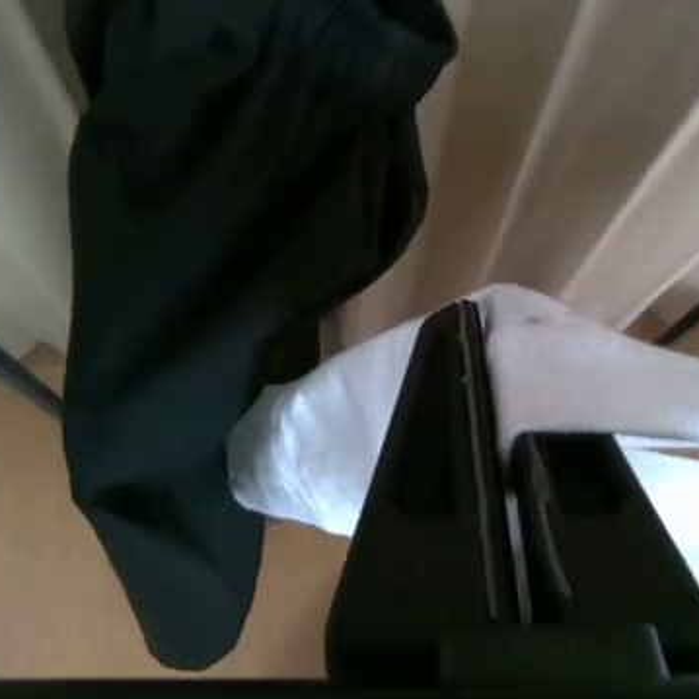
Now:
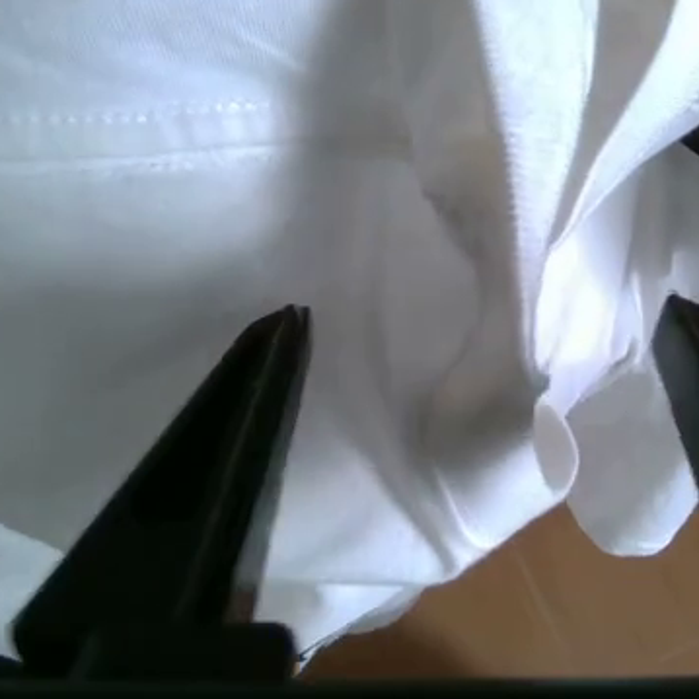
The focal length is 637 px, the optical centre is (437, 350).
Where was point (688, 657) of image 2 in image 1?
out of view
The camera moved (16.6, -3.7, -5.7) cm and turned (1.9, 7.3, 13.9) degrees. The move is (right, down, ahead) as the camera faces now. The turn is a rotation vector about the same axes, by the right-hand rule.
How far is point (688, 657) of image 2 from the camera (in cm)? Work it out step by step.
Match in image 1: out of view, so can't triangulate
Estimated depth: about 125.2 cm
